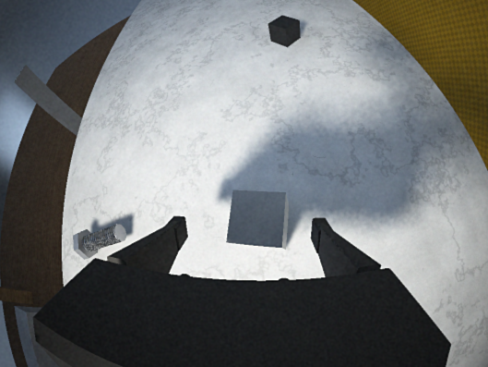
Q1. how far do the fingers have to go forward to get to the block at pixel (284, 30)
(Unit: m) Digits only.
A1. 0.147

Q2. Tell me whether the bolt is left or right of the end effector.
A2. left

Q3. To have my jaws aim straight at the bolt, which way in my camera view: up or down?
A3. down

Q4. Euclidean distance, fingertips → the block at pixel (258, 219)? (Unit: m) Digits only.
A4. 0.011

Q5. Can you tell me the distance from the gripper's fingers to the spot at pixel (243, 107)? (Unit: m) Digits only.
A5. 0.147

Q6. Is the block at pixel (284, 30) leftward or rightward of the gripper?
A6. right

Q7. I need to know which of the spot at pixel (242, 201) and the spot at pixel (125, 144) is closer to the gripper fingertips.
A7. spot at pixel (242, 201)

